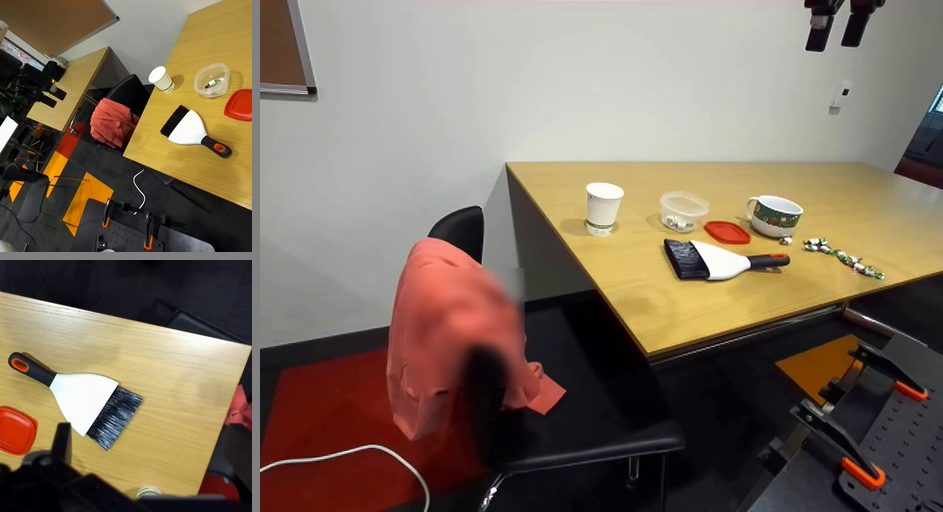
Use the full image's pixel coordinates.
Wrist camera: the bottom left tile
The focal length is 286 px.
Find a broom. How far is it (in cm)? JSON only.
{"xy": [84, 394], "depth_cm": 63.1}
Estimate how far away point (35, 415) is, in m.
0.672
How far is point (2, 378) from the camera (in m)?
0.653
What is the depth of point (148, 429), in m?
0.643
